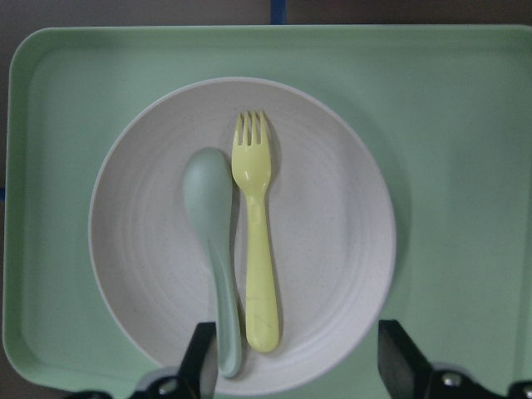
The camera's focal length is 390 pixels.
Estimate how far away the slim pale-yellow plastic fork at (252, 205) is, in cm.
25.8
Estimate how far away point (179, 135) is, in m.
0.260
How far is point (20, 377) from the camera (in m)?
0.307
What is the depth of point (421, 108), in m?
0.246
